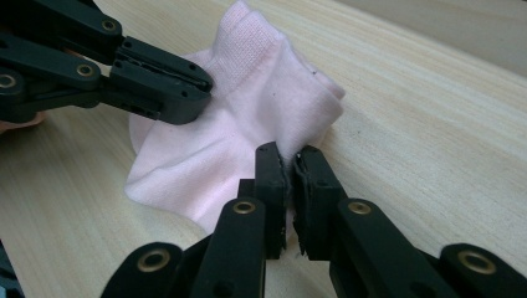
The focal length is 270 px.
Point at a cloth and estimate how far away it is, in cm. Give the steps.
Location: (275, 103)
Edge pixels: (155, 205), (295, 52)
Apparent size = √((295 - 155)² + (205 - 52)²) = 207 px
Actual size ≈ 7.4 cm
Distance = focal length · actual size / apparent size = 270 · 7.4 / 207 = 9.7 cm
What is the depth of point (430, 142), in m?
0.117
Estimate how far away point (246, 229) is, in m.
0.059
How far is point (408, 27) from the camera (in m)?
0.142
